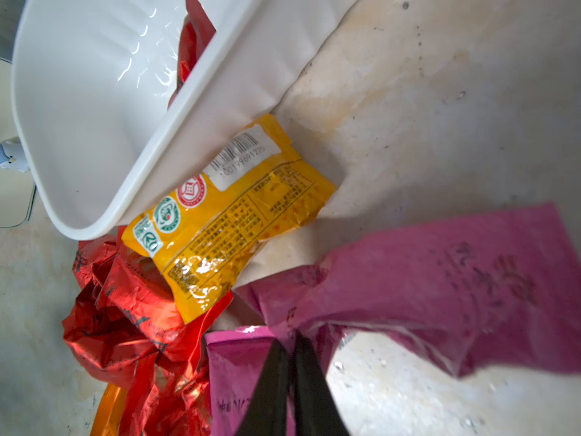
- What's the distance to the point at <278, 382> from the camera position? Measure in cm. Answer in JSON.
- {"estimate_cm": 7.1}
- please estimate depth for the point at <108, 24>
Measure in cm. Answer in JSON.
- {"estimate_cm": 17.7}
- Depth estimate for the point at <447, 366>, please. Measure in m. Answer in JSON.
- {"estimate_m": 0.112}
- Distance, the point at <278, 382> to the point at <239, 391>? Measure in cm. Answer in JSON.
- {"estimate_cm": 6.8}
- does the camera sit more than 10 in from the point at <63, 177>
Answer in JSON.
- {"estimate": false}
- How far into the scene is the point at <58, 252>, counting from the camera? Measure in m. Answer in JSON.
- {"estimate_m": 0.258}
